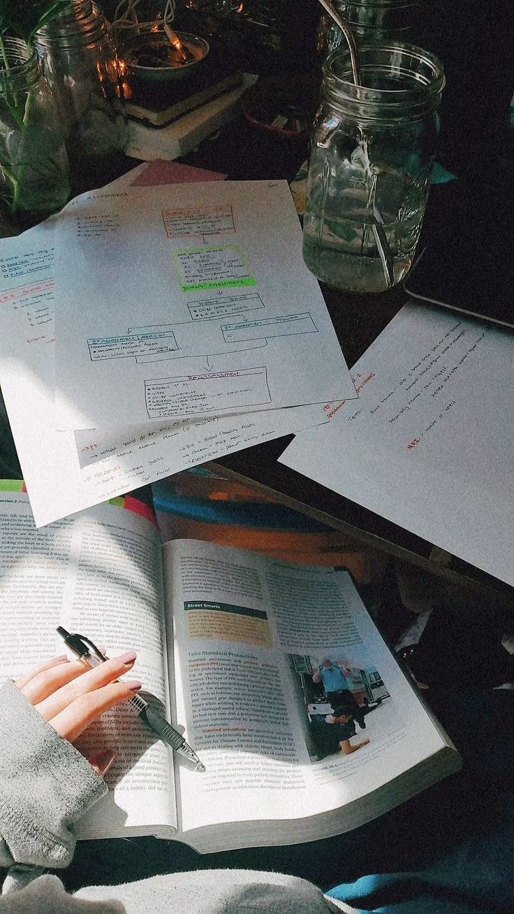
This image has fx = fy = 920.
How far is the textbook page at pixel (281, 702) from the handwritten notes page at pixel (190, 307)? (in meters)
0.30 meters
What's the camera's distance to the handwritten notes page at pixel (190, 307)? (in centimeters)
69 centimeters
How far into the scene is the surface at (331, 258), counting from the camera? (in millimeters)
690 millimeters
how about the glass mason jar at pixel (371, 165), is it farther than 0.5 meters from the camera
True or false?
true
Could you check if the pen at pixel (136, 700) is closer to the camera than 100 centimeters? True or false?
true
